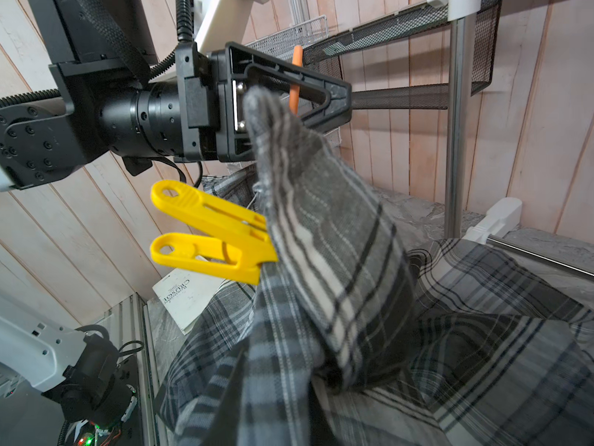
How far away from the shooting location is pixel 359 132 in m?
0.781

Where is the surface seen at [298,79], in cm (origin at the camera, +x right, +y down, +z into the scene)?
(0.0, -8.5, 15.8)

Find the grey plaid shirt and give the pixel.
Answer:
[332,250]

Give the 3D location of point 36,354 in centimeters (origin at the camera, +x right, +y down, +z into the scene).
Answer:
(-34.4, 16.2, 29.4)

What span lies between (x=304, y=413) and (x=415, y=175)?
2.399 ft

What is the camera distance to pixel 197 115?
144 millimetres

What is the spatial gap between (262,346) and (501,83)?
60.6 cm

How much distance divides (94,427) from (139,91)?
51.8 centimetres

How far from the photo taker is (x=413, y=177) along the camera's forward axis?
0.707 meters

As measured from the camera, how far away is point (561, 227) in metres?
0.504

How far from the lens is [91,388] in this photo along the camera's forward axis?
13.12 inches

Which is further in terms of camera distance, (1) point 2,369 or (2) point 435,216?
(2) point 435,216

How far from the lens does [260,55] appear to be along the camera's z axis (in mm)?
151

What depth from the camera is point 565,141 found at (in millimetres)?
452

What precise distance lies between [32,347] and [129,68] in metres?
0.363

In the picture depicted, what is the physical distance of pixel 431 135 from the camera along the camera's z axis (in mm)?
622

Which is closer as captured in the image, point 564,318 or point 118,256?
point 564,318

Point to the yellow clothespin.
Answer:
[209, 232]

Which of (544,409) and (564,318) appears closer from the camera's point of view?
(544,409)
